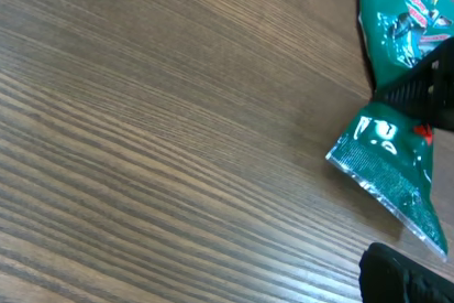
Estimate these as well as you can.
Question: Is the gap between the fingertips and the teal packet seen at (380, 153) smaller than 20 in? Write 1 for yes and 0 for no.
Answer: 1

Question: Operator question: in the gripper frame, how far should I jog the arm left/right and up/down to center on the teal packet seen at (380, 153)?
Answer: 6.6 in right, 2.5 in down

